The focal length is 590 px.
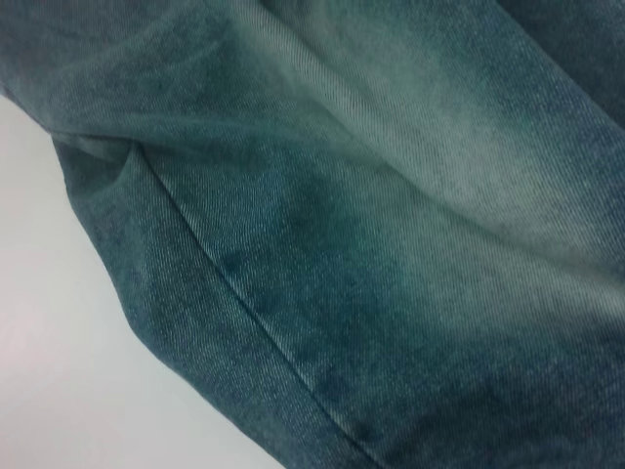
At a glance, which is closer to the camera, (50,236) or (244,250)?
(244,250)

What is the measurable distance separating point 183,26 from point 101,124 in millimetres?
56

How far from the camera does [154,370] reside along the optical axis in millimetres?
237

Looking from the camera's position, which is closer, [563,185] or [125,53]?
[563,185]

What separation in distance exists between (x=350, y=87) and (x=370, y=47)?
0.051ft

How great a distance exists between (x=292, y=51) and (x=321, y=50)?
0.47 inches

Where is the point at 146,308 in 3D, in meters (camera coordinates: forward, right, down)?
(0.222, -0.064, 0.027)

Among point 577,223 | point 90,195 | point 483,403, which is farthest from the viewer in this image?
point 90,195

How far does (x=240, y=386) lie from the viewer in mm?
214

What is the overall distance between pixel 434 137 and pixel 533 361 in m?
0.08

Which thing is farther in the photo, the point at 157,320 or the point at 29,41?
the point at 29,41

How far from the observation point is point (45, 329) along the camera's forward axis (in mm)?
254

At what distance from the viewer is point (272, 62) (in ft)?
0.78

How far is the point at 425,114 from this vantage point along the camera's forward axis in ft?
0.65

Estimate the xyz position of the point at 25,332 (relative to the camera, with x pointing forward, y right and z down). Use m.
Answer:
(0.257, -0.126, 0.041)

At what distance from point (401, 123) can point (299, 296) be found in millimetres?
72

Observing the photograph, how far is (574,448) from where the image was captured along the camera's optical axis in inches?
7.44

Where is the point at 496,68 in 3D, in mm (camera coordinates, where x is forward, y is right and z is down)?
(181, 54, -51)

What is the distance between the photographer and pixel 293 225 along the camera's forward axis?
22.0cm

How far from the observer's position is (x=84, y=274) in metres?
0.25

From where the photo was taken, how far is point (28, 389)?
9.86 inches

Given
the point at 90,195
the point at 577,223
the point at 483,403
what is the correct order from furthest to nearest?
the point at 90,195 → the point at 483,403 → the point at 577,223

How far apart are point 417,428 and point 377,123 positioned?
10.5 cm
